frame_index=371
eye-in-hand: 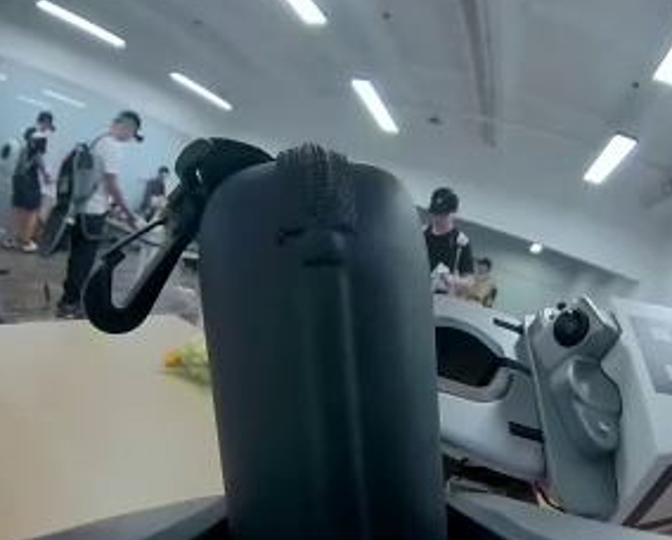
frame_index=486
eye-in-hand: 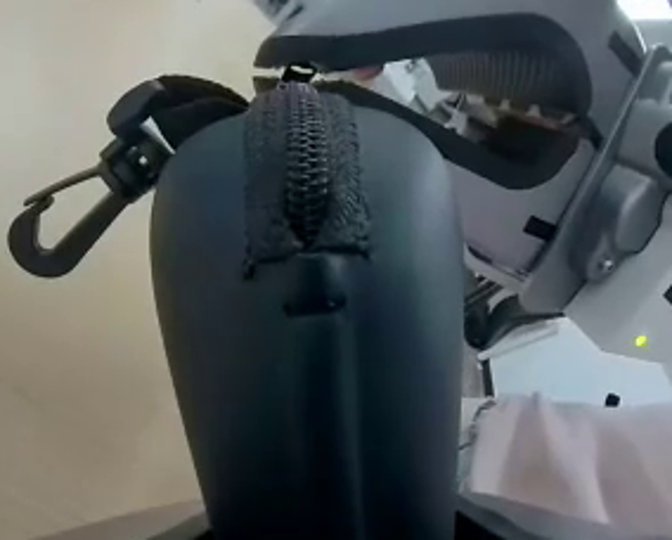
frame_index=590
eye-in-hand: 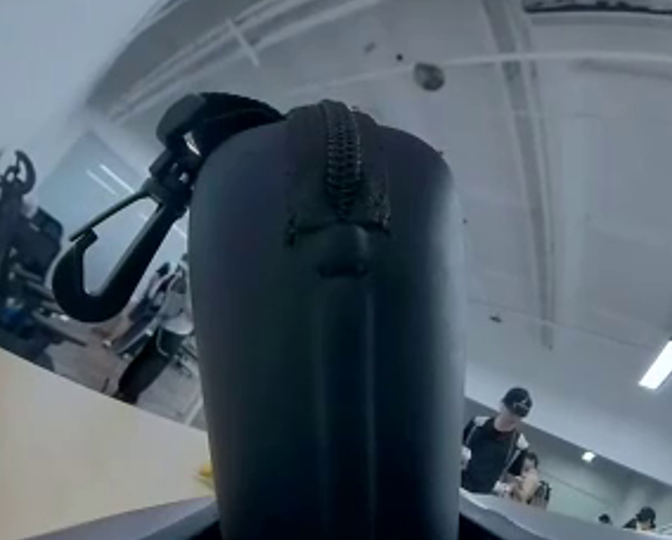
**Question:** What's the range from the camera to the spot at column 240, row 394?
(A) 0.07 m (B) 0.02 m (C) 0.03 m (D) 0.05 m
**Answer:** (A) 0.07 m

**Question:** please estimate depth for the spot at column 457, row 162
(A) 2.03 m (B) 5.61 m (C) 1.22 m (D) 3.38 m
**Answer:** (D) 3.38 m

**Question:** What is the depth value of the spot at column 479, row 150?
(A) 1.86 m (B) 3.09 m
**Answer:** (B) 3.09 m

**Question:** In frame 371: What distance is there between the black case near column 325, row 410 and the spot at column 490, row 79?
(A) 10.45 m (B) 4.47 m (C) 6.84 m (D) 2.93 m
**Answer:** (B) 4.47 m

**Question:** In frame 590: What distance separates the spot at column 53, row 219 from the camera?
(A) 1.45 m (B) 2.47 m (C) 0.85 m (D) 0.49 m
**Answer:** (B) 2.47 m

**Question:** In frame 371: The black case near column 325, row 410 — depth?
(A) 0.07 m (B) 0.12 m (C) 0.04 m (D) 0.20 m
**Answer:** (A) 0.07 m

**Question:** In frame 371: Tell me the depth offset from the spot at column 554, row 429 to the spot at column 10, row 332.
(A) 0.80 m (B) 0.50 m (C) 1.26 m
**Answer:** (B) 0.50 m

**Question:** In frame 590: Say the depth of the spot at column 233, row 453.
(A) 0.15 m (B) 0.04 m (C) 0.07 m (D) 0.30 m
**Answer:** (C) 0.07 m

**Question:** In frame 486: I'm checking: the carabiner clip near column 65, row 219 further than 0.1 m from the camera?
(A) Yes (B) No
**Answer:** (A) Yes

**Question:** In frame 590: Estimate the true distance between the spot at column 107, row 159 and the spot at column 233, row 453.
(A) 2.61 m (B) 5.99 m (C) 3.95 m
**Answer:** (B) 5.99 m

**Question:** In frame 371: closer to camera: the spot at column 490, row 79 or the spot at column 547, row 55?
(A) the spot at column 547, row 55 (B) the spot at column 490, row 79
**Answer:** (A) the spot at column 547, row 55

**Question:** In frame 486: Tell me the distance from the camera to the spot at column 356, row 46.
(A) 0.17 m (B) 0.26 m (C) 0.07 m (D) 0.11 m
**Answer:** (C) 0.07 m

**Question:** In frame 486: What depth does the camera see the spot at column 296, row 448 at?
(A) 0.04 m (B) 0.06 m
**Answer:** (B) 0.06 m

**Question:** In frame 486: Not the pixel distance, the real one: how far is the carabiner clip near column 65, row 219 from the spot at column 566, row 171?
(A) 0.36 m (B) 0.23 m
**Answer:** (B) 0.23 m

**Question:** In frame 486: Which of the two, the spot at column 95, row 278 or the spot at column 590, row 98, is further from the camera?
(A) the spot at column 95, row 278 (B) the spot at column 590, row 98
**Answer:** (A) the spot at column 95, row 278

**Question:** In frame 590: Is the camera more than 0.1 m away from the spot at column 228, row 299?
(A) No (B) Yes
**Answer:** (A) No

